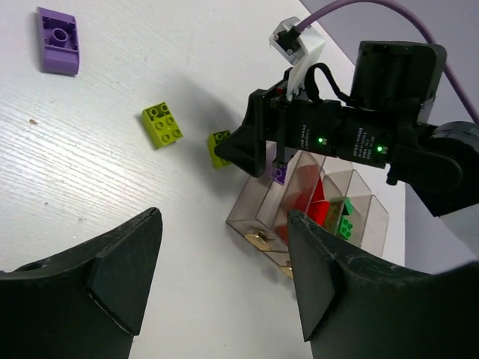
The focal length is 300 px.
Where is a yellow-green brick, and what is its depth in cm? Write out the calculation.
Position in the image: (163, 131)
Edge pixels: (150, 107), (170, 144)
Span in the image = √((170 − 150)² + (144 − 107)²) = 42 px
Real span ≈ 4.8 cm
Depth = focal length × real span ÷ span in the image = 300 × 4.8 ÷ 42 = 34.3 cm
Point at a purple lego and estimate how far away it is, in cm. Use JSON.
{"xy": [57, 26], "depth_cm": 29.1}
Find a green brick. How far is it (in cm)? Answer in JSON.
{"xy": [217, 137], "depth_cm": 39.8}
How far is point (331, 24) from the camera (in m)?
0.648
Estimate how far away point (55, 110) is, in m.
0.295
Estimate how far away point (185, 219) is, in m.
0.373
